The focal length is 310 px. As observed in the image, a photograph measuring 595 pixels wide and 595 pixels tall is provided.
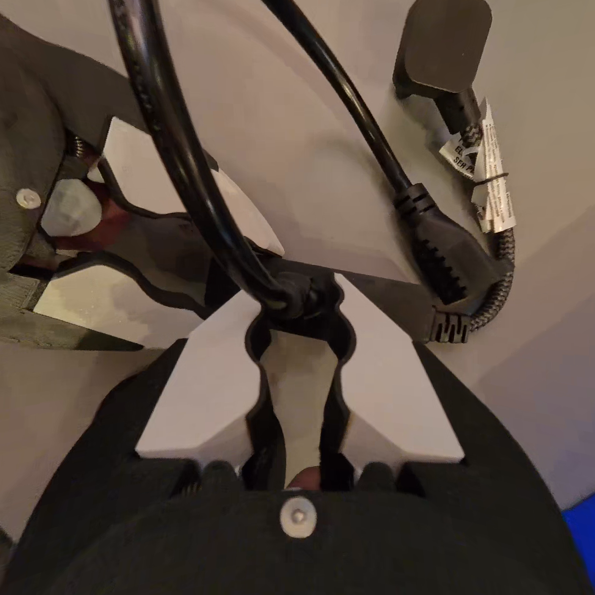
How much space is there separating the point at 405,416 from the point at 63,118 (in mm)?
134

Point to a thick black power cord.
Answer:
(169, 132)

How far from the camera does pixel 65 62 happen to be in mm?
97

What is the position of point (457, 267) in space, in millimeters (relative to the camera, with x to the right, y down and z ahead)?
(79, -14, 152)

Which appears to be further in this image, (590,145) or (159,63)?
(590,145)

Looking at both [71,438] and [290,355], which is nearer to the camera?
[290,355]

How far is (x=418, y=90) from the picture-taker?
0.457 feet

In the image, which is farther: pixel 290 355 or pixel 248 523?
pixel 290 355

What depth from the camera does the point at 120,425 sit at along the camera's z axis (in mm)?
67

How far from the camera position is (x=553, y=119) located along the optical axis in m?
0.163

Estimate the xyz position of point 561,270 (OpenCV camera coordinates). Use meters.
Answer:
(0.142, -0.013, 0.166)

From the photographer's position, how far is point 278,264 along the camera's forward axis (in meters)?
0.163

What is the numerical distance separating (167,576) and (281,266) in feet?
0.436

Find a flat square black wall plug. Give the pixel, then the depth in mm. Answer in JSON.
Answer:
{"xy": [441, 49], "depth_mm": 130}

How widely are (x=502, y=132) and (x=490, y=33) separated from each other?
2.02 inches

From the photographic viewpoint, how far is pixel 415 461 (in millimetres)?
61

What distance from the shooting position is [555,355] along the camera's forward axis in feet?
0.549

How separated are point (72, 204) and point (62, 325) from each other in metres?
0.050

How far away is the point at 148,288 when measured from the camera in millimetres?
132
